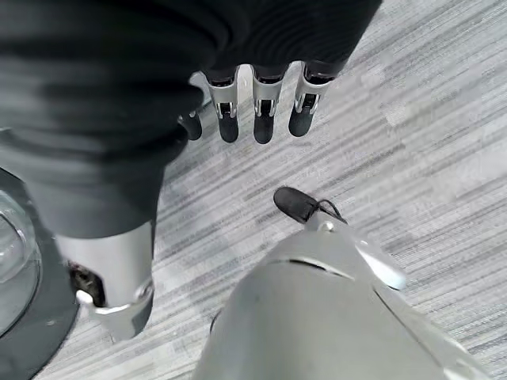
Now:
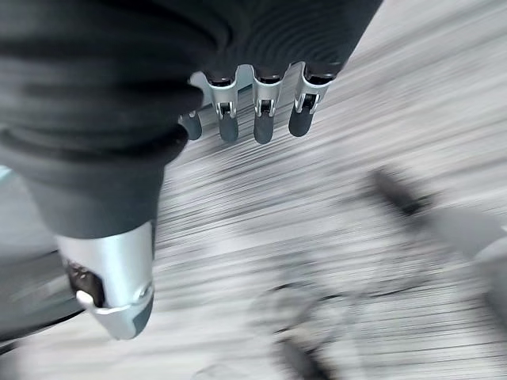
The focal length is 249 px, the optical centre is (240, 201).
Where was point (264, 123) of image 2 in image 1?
on the gripper
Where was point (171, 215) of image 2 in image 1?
hidden
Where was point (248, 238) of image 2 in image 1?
[179, 275]
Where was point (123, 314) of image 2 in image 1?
on the gripper
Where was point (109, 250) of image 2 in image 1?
on the gripper
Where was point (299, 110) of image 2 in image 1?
on the gripper
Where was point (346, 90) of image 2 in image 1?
hidden
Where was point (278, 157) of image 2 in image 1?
[190, 199]
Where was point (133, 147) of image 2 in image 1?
on the gripper
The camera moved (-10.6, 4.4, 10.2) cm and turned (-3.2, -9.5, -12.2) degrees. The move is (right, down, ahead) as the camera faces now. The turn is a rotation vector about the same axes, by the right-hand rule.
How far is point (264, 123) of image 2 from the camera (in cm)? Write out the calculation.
Match in image 1: it moves with the camera, so can't triangulate
Depth ≈ 16.2 cm
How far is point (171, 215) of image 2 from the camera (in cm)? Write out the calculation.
Match in image 1: hidden, so can't triangulate
Depth ≈ 71.1 cm
